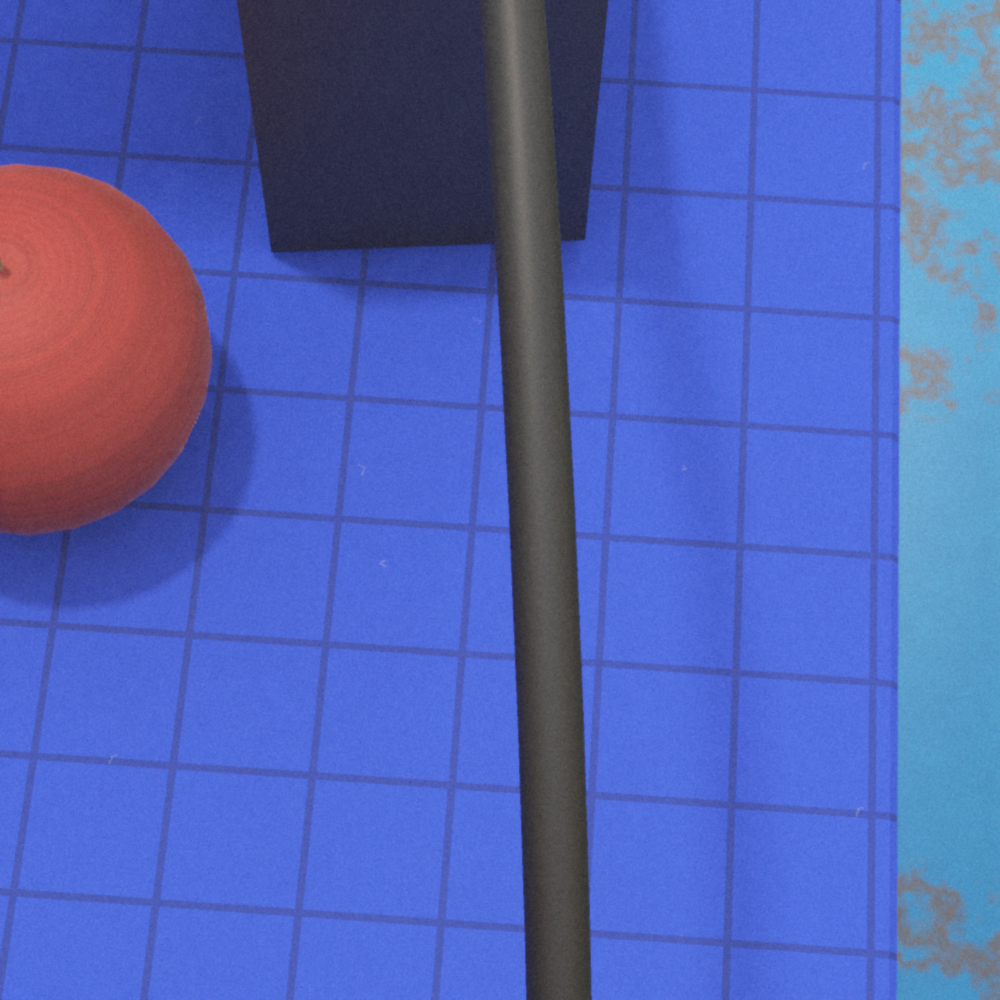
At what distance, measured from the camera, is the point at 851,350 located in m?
0.600

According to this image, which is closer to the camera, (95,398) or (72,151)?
(95,398)

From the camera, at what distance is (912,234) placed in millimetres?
1425

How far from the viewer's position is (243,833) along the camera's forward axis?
550mm

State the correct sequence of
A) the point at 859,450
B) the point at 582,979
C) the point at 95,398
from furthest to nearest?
the point at 859,450 → the point at 95,398 → the point at 582,979

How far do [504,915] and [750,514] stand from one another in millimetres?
111

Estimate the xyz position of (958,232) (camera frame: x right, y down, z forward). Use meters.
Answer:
(0.261, -0.152, 1.426)

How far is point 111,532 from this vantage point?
578 millimetres

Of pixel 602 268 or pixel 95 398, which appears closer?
pixel 95 398

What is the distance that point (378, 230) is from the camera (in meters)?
0.599

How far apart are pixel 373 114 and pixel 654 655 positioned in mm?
136

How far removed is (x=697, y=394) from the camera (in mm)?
595

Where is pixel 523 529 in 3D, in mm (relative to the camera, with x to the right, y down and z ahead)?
(3, 4, 345)

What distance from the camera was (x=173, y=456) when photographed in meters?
0.553

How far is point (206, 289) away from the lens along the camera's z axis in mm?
604

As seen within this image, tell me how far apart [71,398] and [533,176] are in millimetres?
197

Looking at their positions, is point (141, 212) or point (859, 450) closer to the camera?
point (141, 212)

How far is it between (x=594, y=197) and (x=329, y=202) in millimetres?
70

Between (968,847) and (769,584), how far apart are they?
74.6 cm

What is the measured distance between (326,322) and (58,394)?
9.8cm

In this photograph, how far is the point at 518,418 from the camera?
0.346 metres

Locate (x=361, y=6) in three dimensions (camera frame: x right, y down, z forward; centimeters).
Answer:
(-2.8, -10.1, 51.4)

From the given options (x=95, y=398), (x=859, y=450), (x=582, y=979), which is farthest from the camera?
(x=859, y=450)
